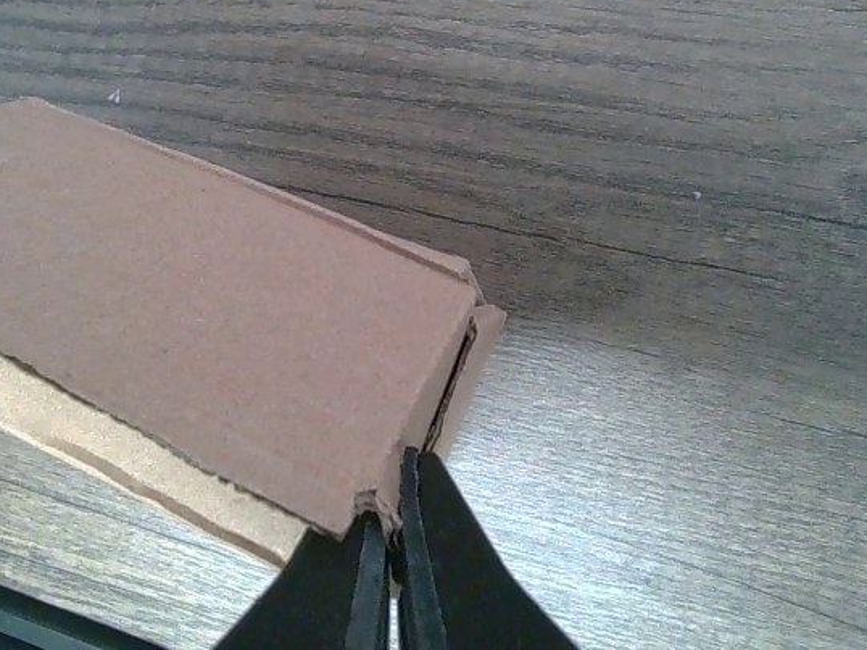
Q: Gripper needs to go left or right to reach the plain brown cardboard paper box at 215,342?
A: Left, as far as I can tell.
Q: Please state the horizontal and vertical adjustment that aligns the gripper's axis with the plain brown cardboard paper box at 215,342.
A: Go 26 millimetres left and 23 millimetres up.
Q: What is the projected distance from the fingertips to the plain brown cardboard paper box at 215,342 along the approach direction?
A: About 5 millimetres, forward only.
